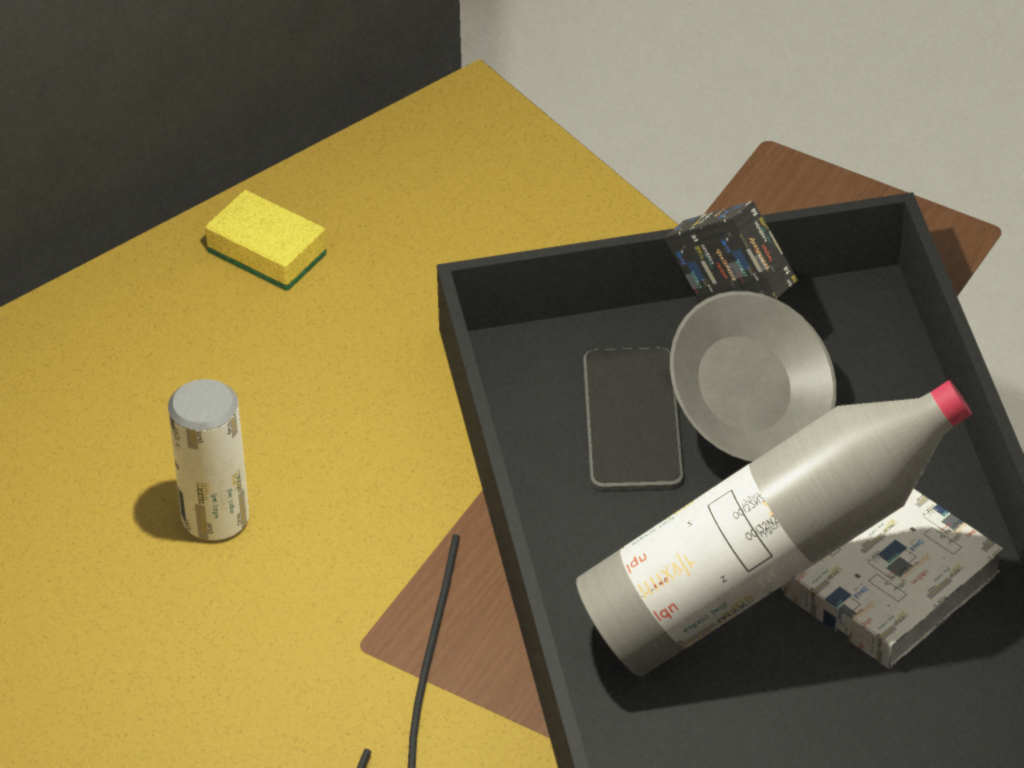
Question: Tell me the distance between the camera and the can at pixel x=209, y=459. [m] Tell me briefly.
Answer: About 2.60 meters.

Question: How far into the scene is the phone at pixel x=632, y=420, counting from the camera in m? Tell me briefly.
Answer: 2.74 meters from the camera.

Question: Roughly how far is the sponge at pixel x=266, y=240 from the phone at pixel x=632, y=420 in the actual scene in m? Tell me briefly.
Answer: approx 0.36 meters

Question: How far apart are the bottle at pixel x=764, y=525 and the can at pixel x=209, y=459 in real space, point to point in m? Tell me briefly.
Answer: Somewhere around 0.43 meters.

